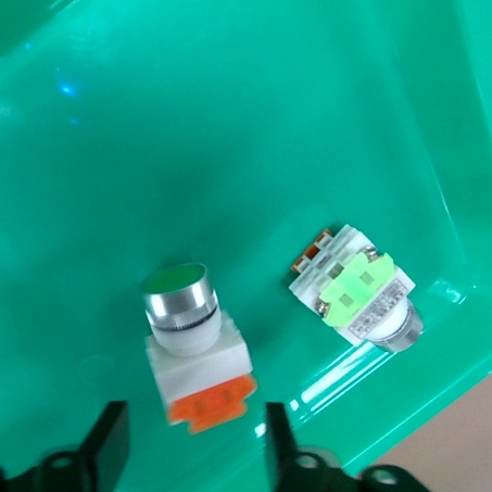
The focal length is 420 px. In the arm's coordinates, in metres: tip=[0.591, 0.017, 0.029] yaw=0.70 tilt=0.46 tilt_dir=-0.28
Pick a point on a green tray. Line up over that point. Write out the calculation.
Green tray: at (68, 149)
Going straight down, the gripper lands at: (195, 421)
Offset right in the image ≈ -0.031 m
Offset up in the image ≈ 0.102 m
Image right, in the arm's axes = (cos(yaw), sin(yaw)) = (cos(0.70), sin(0.70)) = (0.765, 0.644)
Image up, in the arm's axes = (-sin(yaw), cos(yaw)) = (-0.644, 0.765)
Move = offset right × image right + offset up × image up = -0.031 × (0.765, 0.644) + 0.102 × (-0.644, 0.765) = (-0.089, 0.058) m
Goal = tip + move = (0.591, 0.017) + (-0.089, 0.058) = (0.502, 0.075) m
Length of the move = √((-0.089)² + 0.058²) = 0.106 m
Lined up before the move (within 0.02 m)? 0.106 ≥ 0.02, so no
